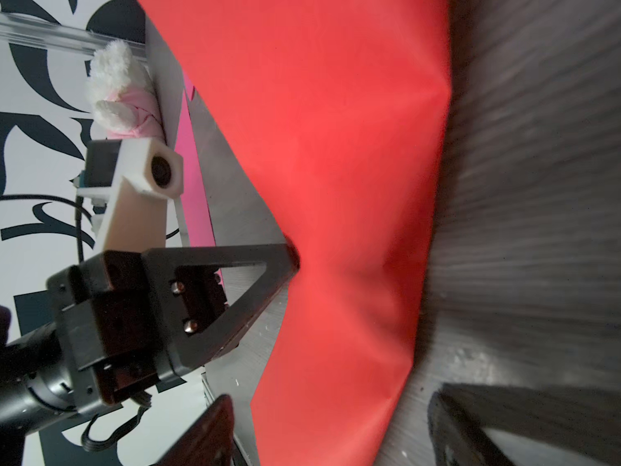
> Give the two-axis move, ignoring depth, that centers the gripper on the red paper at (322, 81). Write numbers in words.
one centimetre to the left / nine centimetres up
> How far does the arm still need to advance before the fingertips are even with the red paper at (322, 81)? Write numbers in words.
three centimetres
